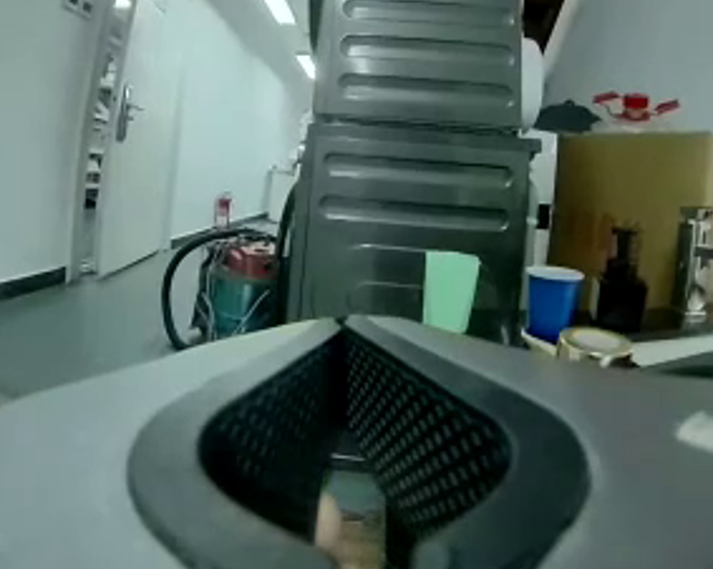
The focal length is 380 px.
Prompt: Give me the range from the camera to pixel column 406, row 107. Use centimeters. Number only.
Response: 74

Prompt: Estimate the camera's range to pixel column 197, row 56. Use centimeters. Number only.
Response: 242

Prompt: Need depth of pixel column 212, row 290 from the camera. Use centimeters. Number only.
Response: 144

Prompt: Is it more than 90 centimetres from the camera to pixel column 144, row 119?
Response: Yes.

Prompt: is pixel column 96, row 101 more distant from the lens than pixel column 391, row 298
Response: Yes.

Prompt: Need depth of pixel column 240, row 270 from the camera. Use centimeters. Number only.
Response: 138

